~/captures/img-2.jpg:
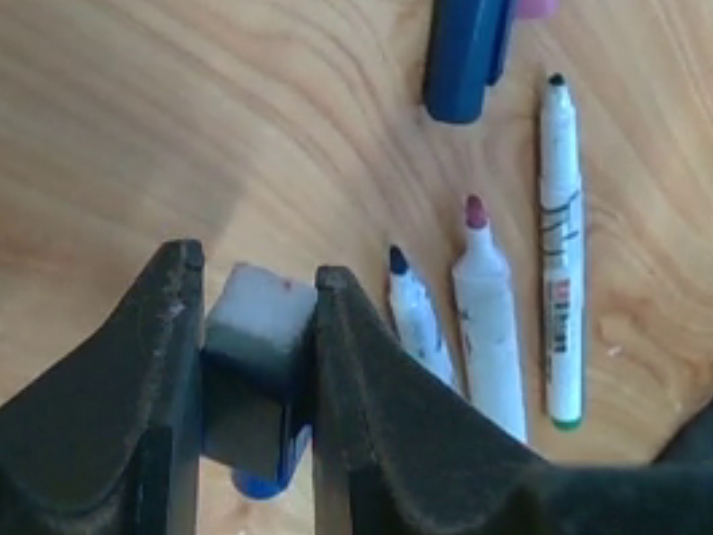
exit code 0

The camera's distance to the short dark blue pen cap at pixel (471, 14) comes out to 0.191 m.
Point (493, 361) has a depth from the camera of 0.261 m.
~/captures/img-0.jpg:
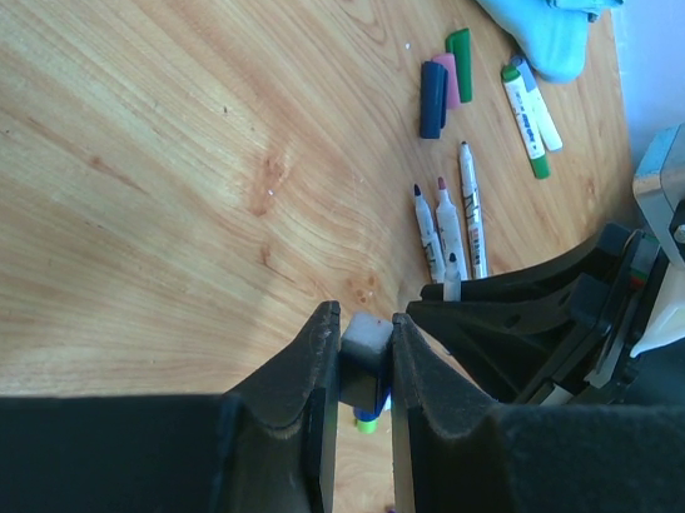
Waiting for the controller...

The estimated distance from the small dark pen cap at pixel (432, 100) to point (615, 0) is 0.219 m.
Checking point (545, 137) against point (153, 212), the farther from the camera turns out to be point (545, 137).
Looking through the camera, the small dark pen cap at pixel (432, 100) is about 0.271 m away.
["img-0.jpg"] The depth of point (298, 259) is 0.224 m.
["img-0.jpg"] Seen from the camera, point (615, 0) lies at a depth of 0.366 m.
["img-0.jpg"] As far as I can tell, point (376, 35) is 0.239 m from the camera.
